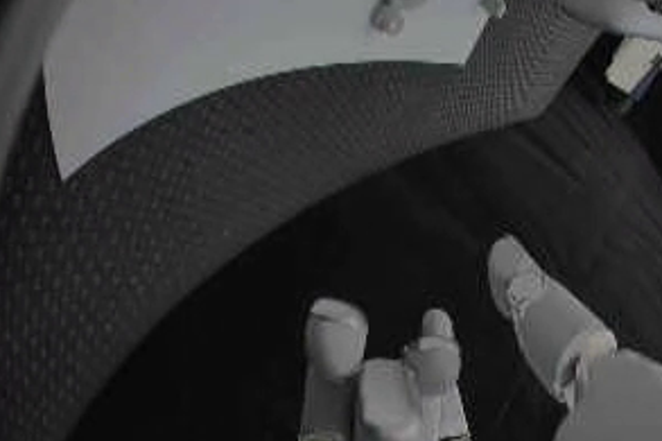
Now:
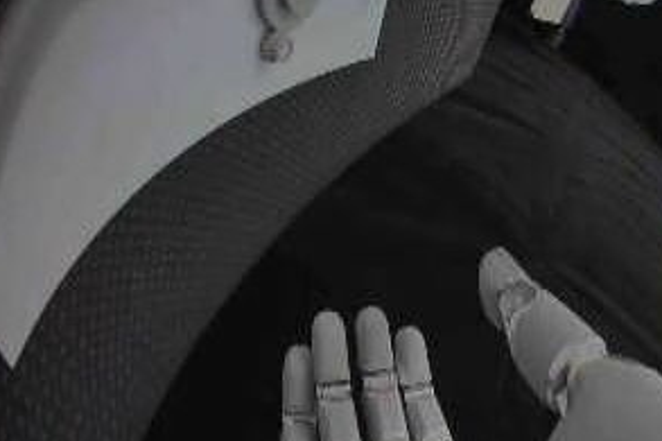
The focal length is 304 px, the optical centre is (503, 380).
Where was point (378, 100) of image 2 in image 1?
[456, 105]
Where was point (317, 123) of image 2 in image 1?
[399, 103]
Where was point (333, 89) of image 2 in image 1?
[421, 78]
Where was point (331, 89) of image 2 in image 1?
[419, 78]
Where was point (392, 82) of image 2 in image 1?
[471, 93]
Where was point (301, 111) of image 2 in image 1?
[389, 87]
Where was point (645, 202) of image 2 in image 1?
out of view
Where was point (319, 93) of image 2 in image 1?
[409, 77]
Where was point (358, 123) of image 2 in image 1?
[433, 118]
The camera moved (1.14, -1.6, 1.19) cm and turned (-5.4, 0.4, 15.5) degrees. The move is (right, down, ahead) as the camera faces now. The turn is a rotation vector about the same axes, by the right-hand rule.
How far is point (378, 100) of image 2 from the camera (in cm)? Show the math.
Match in image 1: (456, 105)
Lens distortion: too large to triangulate
Estimated depth: about 31.5 cm
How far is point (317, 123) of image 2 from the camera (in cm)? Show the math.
Match in image 1: (399, 103)
Lens distortion: too large to triangulate
Estimated depth: about 23.3 cm
